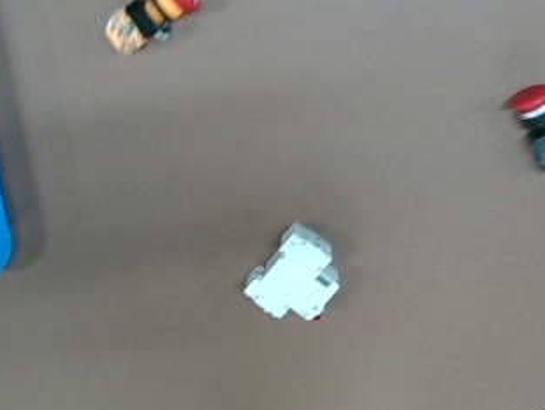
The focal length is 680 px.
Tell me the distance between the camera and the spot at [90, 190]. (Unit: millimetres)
645
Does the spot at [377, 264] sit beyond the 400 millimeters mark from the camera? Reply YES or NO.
YES
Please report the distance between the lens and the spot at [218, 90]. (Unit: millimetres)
610
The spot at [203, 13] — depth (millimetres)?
591
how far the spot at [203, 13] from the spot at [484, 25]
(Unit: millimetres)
245
